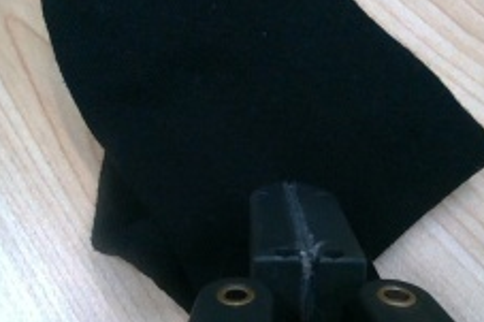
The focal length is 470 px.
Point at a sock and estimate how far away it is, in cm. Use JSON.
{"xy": [244, 86], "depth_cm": 11.4}
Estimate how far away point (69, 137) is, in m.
0.124
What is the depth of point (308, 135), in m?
0.107
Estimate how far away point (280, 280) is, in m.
0.077
